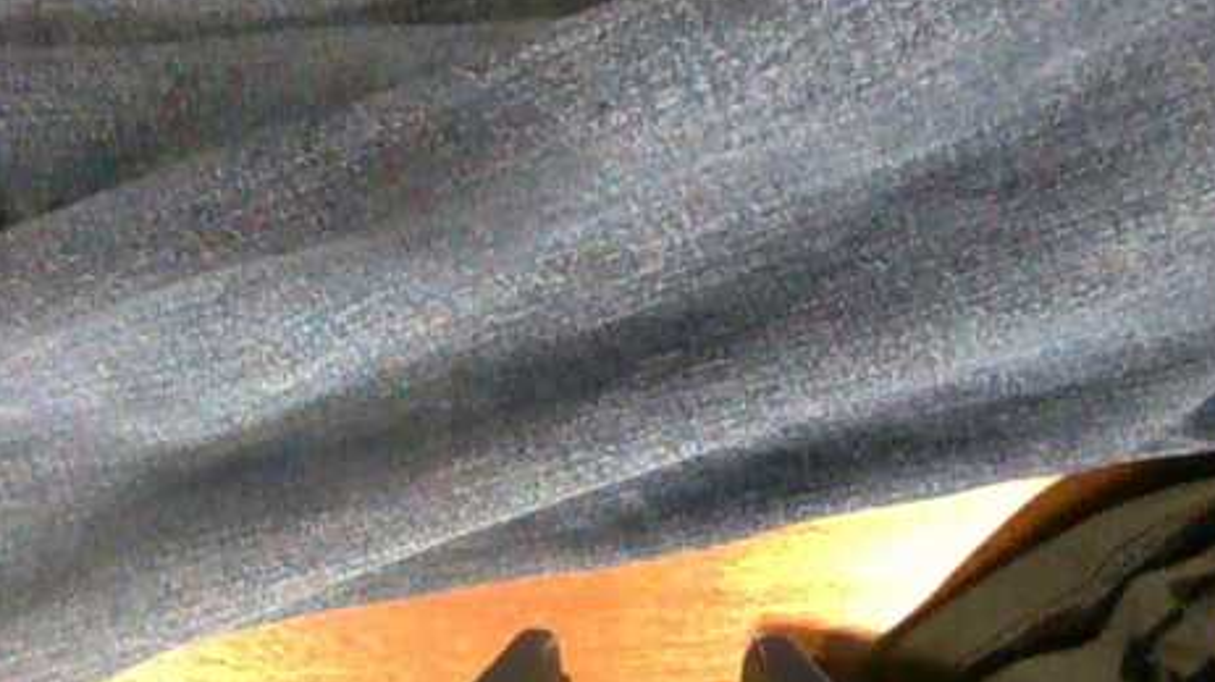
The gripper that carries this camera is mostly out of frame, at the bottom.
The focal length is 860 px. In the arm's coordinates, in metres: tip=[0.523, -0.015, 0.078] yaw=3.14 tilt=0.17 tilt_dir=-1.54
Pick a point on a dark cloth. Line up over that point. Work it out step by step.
Dark cloth: pixel (1213, 672)
Where the gripper would land: (657, 454)
Offset right in the image ~ 0.119 m
Offset up in the image ~ -0.052 m
Image right, in the arm's axes = (cos(yaw), sin(yaw)) = (cos(3.14), sin(3.14)) = (-1.000, 0.002)
Image up, in the arm's axes = (-sin(yaw), cos(yaw)) = (-0.002, -1.000)
Move = offset right * image right + offset up * image up = 0.119 * (-1.000, 0.002) + (-0.052) * (-0.002, -1.000) = (-0.119, 0.052) m
New position = tip + move = (0.523, -0.015) + (-0.119, 0.052) = (0.404, 0.037) m
Distance to move = sqrt((-0.119)**2 + 0.052**2) = 0.130 m
Lined up already (within 0.02 m)? 0.130 >= 0.02, so no
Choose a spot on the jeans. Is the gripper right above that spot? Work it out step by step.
Jeans: pixel (442, 240)
Where the gripper would land: (657, 454)
Offset right in the image ~ -0.038 m
Offset up in the image ~ 0.042 m
Image right, in the arm's axes = (cos(yaw), sin(yaw)) = (cos(3.14), sin(3.14)) = (-1.000, 0.002)
Image up, in the arm's axes = (-sin(yaw), cos(yaw)) = (-0.002, -1.000)
Move = offset right * image right + offset up * image up = -0.038 * (-1.000, 0.002) + 0.042 * (-0.002, -1.000) = (0.038, -0.042) m
New position = tip + move = (0.523, -0.015) + (0.038, -0.042) = (0.561, -0.057) m
Distance to move = sqrt(0.038**2 + (-0.042)**2) = 0.057 m
Lined up (within 0.02 m)? 0.057 >= 0.02, so no
